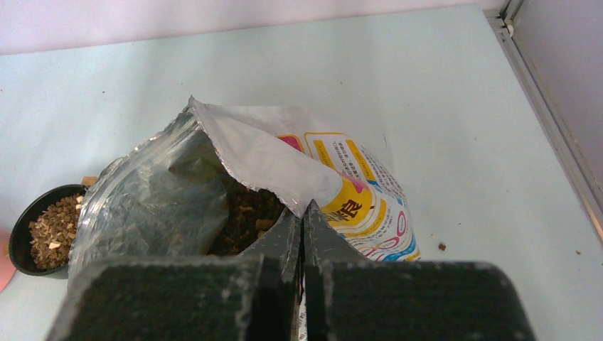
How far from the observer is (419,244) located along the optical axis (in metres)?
0.414

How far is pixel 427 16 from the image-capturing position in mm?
626

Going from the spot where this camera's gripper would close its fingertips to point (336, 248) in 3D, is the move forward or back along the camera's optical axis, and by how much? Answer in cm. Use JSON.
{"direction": "back", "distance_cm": 6.1}

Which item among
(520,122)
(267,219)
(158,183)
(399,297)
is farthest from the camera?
(520,122)

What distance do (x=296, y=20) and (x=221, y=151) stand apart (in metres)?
0.574

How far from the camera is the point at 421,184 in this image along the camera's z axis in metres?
0.455

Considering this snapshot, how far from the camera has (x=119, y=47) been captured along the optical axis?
2.178 ft

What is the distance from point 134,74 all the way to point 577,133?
0.806 meters

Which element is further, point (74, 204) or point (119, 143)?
point (119, 143)

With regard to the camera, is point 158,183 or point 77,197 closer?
point 158,183

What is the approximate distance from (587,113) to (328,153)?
51.1 centimetres

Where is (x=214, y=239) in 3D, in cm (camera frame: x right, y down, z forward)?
(-8.9, 6.7, 30.5)

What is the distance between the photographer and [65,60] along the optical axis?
66.1cm

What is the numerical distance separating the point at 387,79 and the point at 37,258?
1.984ft

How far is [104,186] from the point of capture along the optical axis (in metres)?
0.223

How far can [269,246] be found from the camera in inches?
3.50

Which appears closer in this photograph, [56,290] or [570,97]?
[56,290]

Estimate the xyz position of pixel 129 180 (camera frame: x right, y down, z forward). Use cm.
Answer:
(-12.8, 0.7, 22.3)

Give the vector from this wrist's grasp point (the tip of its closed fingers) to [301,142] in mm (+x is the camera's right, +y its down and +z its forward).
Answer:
(-1, -36, 53)

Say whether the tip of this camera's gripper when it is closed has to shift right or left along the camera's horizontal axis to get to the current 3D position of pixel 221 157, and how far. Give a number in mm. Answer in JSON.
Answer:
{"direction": "left", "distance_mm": 44}

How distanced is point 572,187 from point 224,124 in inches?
19.85

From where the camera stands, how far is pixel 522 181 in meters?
0.444

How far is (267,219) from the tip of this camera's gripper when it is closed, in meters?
0.195

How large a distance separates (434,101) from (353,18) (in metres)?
0.262

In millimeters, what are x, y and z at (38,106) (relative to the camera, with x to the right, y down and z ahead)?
(-527, -130, 601)

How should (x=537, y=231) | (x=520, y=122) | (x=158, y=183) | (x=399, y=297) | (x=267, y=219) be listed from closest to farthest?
(x=399, y=297)
(x=158, y=183)
(x=267, y=219)
(x=537, y=231)
(x=520, y=122)

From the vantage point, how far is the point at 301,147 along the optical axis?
0.199 m
